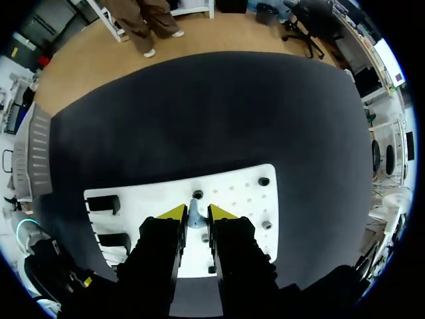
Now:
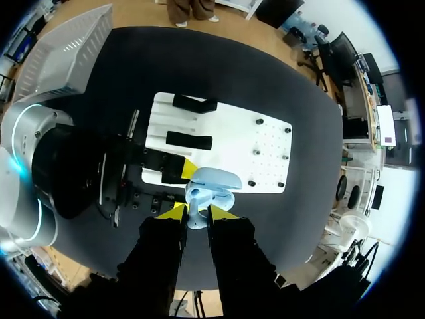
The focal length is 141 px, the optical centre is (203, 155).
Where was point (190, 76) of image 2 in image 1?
[101, 161]
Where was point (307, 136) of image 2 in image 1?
[312, 160]
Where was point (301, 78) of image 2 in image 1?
[273, 60]
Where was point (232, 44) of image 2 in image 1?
[140, 77]
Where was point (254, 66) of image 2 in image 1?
[174, 92]
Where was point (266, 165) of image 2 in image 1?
hidden
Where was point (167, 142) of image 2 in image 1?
[102, 245]
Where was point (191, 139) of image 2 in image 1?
[118, 242]
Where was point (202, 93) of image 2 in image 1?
[116, 179]
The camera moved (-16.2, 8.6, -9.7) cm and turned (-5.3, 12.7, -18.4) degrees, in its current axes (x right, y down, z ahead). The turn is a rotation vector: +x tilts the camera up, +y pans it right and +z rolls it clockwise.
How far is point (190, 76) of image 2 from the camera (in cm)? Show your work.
Match in image 1: (101, 161)
Lens distortion: too large to triangulate
Depth ≈ 23.6 cm
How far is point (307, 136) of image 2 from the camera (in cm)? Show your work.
Match in image 1: (312, 160)
Lens distortion: too large to triangulate
Depth ≈ 29.8 cm
